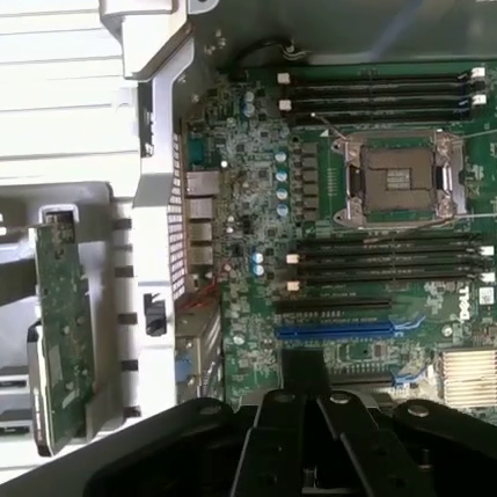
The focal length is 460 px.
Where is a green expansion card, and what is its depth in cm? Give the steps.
Location: (60, 341)
Edge pixels: (54, 214), (65, 443)
Size in pixels = sqrt((65 - 54)^2 + (443 - 214)^2) = 229 px
Physical size ≈ 16.2 cm
Depth = focal length * physical size / size in pixels = 460 * 16.2 / 229 = 32.5 cm
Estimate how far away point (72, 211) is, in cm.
34.1
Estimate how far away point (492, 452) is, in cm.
8.5
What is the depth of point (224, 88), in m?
0.36
